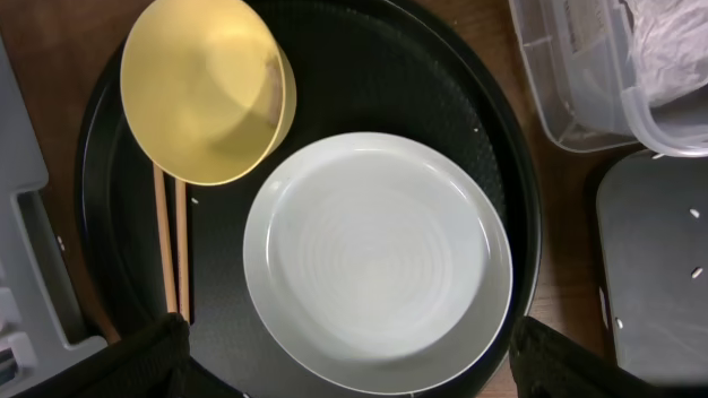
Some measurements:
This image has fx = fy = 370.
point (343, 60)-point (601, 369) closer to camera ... Point (601, 369).
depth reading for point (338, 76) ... 25.4 cm.
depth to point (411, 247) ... 25.9 cm.
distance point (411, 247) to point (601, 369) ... 19.3 cm.
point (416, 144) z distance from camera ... 23.2 cm.
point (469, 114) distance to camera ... 23.6 cm.
